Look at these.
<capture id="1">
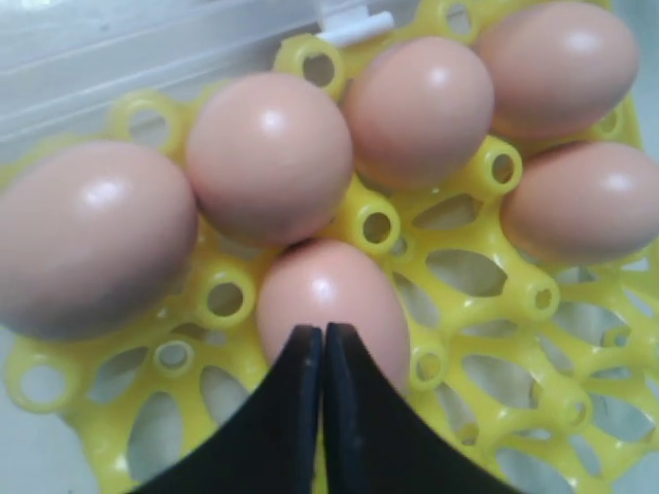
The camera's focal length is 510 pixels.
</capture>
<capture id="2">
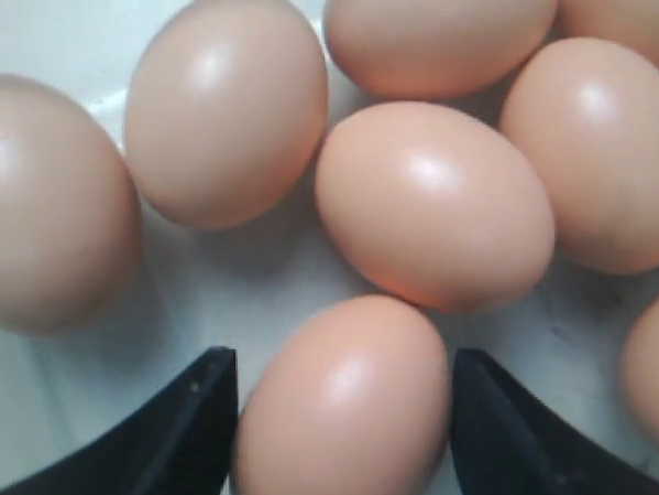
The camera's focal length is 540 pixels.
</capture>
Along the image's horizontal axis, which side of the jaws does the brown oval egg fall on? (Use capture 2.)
Left
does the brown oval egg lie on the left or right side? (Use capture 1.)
Left
